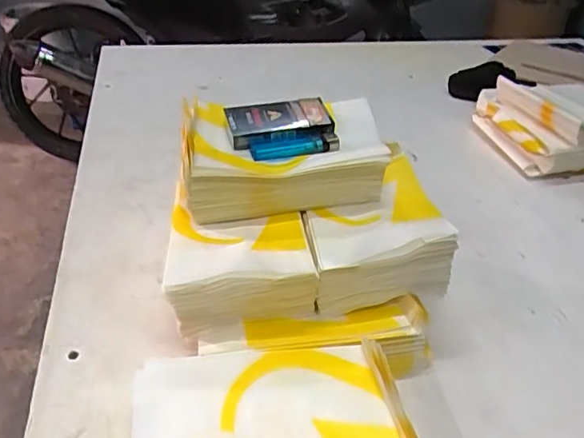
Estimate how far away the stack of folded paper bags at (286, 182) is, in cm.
52.0
